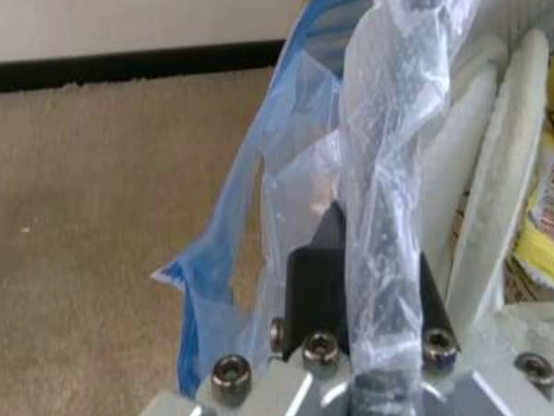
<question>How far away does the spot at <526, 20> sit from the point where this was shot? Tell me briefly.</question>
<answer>Roughly 162 mm from the viewpoint.</answer>
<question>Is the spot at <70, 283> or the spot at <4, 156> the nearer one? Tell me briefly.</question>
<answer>The spot at <70, 283> sits closer.</answer>
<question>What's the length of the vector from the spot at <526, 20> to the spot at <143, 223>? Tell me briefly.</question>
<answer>roughly 679 mm</answer>
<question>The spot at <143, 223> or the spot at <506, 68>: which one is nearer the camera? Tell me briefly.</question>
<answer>It's the spot at <506, 68>.</answer>
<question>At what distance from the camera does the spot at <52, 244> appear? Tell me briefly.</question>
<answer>726 mm from the camera.</answer>
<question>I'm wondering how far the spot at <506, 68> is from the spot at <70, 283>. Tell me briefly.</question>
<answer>I'd say 655 mm.</answer>
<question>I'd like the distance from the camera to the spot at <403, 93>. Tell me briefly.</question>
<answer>Its depth is about 107 mm.</answer>
